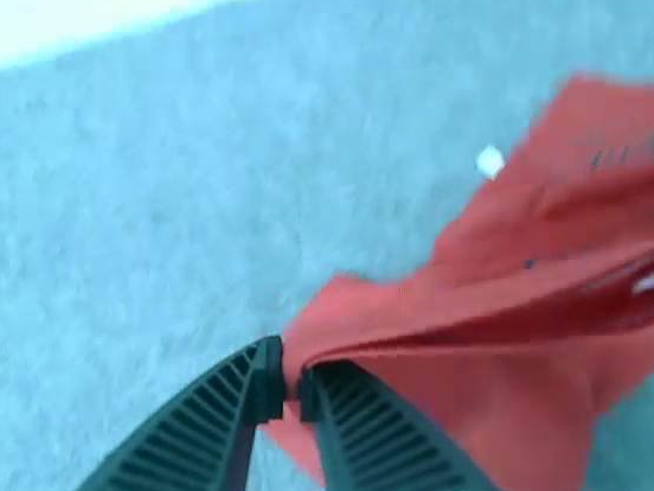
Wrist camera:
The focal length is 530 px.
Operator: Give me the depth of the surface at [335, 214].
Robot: 37.4 centimetres.
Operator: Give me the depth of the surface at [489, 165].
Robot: 36.3 centimetres.
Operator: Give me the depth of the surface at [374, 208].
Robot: 36.9 centimetres.
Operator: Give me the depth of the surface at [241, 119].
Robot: 41.9 centimetres.
